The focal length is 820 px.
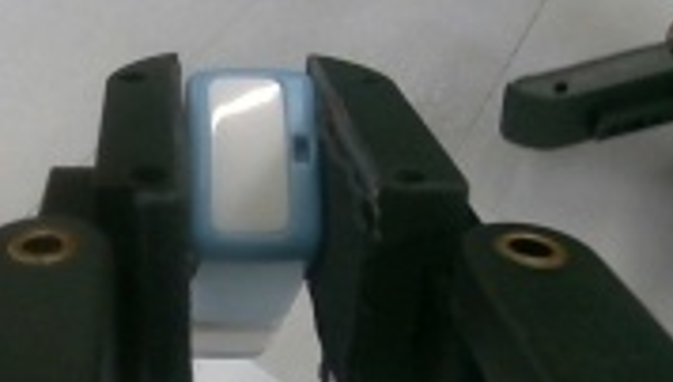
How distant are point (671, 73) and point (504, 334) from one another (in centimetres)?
15.5

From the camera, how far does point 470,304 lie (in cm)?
7.9

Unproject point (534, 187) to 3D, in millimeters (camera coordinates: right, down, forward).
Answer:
(66, -1, 299)

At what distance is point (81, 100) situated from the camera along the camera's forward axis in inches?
9.80

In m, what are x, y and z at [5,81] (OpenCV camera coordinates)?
(-0.103, -0.034, 0.242)

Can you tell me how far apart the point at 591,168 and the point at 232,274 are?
23.7 centimetres

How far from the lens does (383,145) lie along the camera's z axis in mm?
94

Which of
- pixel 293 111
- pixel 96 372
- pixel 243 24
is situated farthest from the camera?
pixel 243 24

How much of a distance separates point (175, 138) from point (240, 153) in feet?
0.038

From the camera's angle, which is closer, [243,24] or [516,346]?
[516,346]

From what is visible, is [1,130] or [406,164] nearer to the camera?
[406,164]

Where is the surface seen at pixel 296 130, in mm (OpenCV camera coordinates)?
(-5, -8, 107)

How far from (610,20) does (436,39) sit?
3.95 inches

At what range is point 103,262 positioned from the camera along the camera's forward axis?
0.244 feet

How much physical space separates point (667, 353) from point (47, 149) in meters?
0.197

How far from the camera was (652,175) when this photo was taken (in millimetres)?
327

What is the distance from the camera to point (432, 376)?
0.092m

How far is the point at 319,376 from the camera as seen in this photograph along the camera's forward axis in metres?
0.218

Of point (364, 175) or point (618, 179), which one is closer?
point (364, 175)

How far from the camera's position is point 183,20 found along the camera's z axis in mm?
291

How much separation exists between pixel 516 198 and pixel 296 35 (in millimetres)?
97

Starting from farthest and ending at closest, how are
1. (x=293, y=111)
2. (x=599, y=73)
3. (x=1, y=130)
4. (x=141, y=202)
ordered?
(x=1, y=130)
(x=599, y=73)
(x=293, y=111)
(x=141, y=202)

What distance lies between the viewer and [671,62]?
20.8 cm
